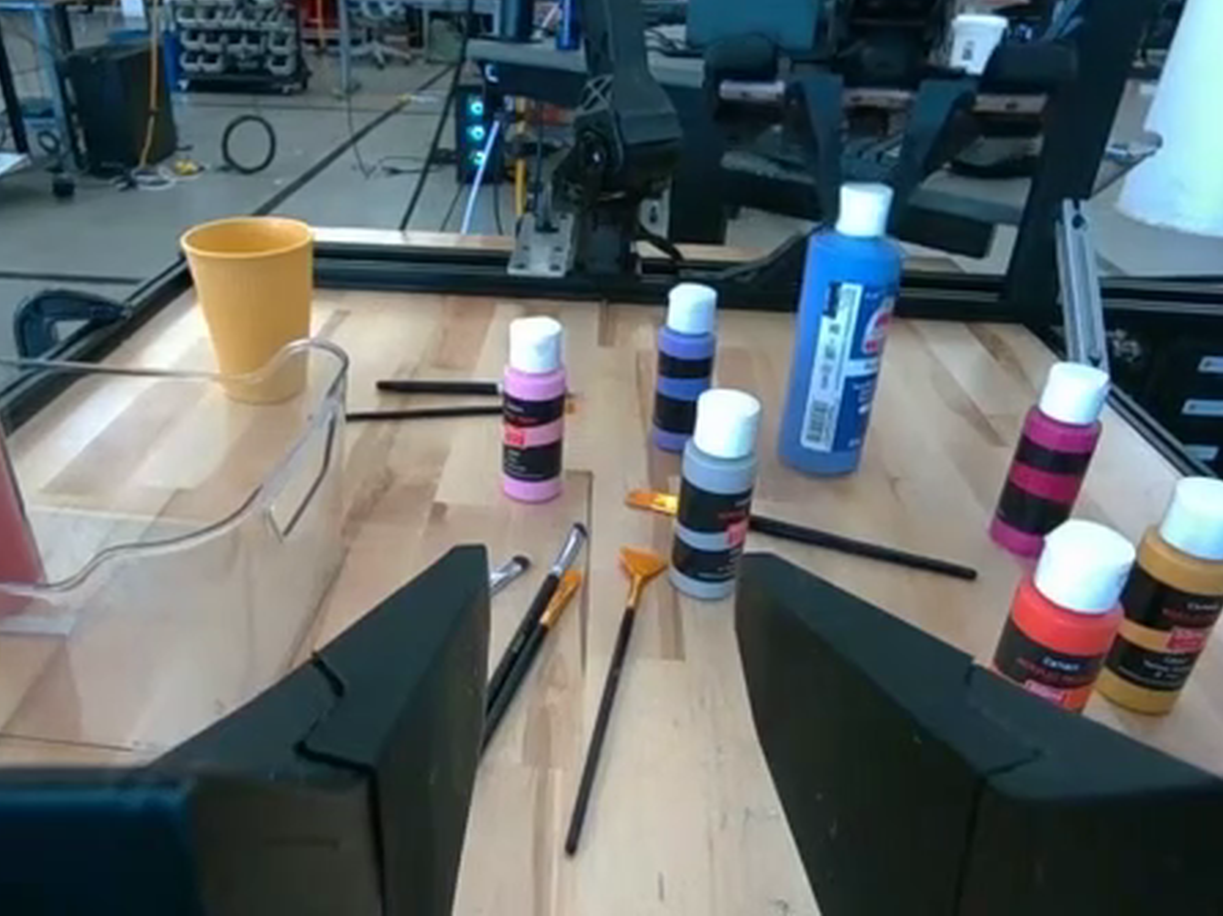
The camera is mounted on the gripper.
narrower than 6 centimetres, the blue paint bottle seen at (851, 253)? Answer yes or no.
Answer:
yes
Roughly how long would you say the blue paint bottle seen at (851, 253) is (centimetres)?
Answer:
16.1 centimetres
What distance separates the white cap seen at (1213, 514) from the camera (centimetres)?
Answer:
32.2 centimetres
